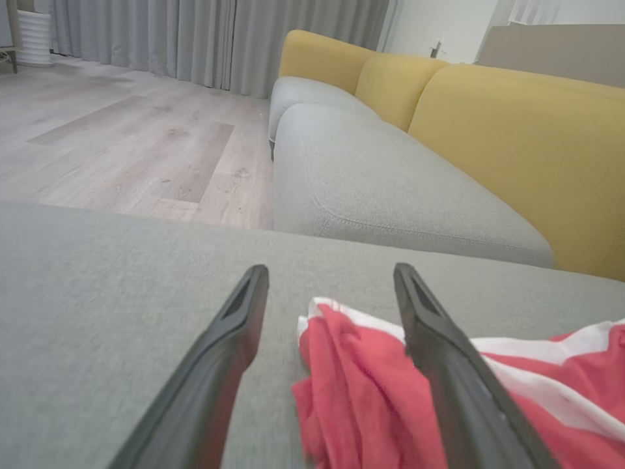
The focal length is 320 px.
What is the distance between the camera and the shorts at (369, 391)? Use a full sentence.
From where the picture was taken, the shorts at (369, 391) is about 14.2 cm away.
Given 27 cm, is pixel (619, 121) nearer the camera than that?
No.
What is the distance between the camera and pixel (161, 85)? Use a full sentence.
Measured from the camera, pixel (161, 85) is 275.9 cm away.
